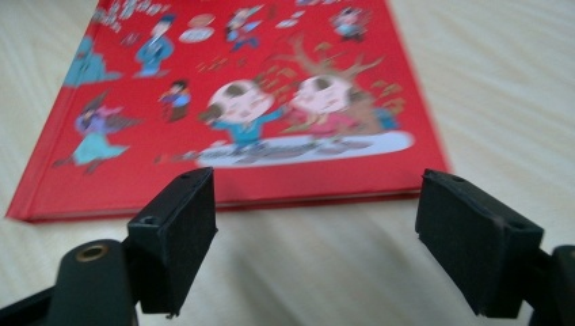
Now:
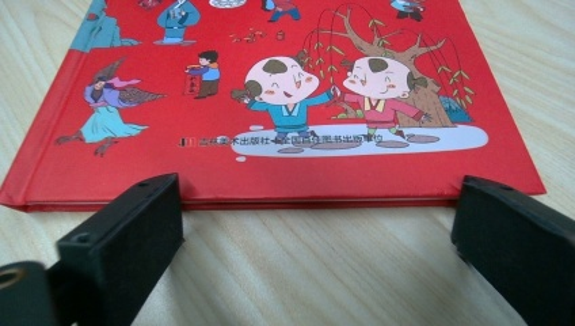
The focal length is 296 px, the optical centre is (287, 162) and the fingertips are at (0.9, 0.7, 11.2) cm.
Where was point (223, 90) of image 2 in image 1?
[191, 113]
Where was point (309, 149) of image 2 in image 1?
[260, 159]
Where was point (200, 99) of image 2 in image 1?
[172, 122]
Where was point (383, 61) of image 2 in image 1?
[326, 80]
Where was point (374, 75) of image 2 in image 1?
[319, 92]
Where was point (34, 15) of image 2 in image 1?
[32, 46]
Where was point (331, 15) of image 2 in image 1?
[284, 43]
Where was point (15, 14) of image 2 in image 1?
[17, 45]
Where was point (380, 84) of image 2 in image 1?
[324, 100]
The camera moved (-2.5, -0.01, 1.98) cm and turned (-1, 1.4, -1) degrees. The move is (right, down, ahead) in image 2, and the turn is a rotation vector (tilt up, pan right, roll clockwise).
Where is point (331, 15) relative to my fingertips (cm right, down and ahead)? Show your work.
Match in image 1: (284, 43)
Lens distortion: small
With the camera's turn undone = (284, 43) rotated by (1, -1.4, 1) degrees = (279, 37)
Shift in x = 279 − 331 = -52 px
Pixels from centre = 279 − 287 = -8 px
Depth = (focal length × move right − pixels from centre × move ahead) / shift = (296 × (-2.5) − (-8) × 1.98) / (-52) = (-740 − (-15.84)) / (-52) = -724.16 / (-52) = 13.9 cm
Right of the camera = (x − centre x) × depth / focal length = (331 − 287) × 13.9 / 296 = 2.1 cm
Down from the camera = (y − centre y) × depth / focal length = (15 − 162) × 13.9 / 296 = -6.9 cm
From the fingertips = (right, down, depth) − fingertips = (2.1, -6.9, 13.9) − (0.9, 0.7, 11.2) = (1.2, -7.6, 2.7) cm
Between the fingers? no
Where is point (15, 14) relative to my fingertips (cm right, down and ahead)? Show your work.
Match in image 1: (17, 45)
Lens distortion: small
With the camera's turn undone = (17, 45) rotated by (1, -1.4, 1) degrees = (4, 31)
Shift in y = 31 − 14 = 17 px
Pixels from centre = 31 − 162 = -131 px
Depth = (focal length × move down − pixels from centre × move ahead) / shift = (296 × (-0.01) − (-131) × 1.98) / 17 = (-2.96 − (-259.38)) / 17 = 256.42 / 17 = 15.1 cm
Right of the camera = (x − centre x) × depth / focal length = (15 − 287) × 15.1 / 296 = -13.9 cm
Down from the camera = (y − centre y) × depth / focal length = (14 − 162) × 15.1 / 296 = -7.5 cm
From the fingertips = (right, down, depth) − fingertips = (-13.9, -7.5, 15.1) − (0.9, 0.7, 11.2) = (-14.8, -8.2, 3.9) cm
Between the fingers? no
